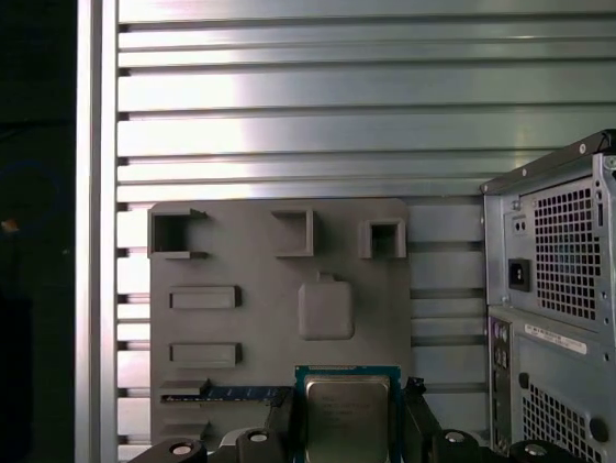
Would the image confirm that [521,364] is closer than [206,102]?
Yes

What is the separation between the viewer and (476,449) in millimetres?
102

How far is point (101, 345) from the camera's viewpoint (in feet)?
1.243

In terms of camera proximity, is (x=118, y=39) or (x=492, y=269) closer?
(x=492, y=269)

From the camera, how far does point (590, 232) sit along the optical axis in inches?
9.29

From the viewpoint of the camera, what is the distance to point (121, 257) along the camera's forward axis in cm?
38.4

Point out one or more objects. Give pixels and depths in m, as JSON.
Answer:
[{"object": "grey tray", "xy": [236, 251], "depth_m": 0.371}, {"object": "cpu", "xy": [347, 406], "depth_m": 0.149}]

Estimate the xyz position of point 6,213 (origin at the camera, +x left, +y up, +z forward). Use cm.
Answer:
(87.5, 5.1, 127.6)

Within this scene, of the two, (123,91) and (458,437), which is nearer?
(458,437)

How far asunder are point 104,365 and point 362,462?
303mm

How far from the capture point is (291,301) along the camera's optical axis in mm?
366

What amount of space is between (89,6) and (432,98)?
317 millimetres

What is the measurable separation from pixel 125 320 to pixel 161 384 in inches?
2.50

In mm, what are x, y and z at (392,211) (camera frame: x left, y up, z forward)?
(-72, 17, 368)

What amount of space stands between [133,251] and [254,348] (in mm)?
136

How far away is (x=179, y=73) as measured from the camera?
15.33 inches

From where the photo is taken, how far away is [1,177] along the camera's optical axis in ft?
4.210

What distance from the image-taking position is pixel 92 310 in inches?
15.09
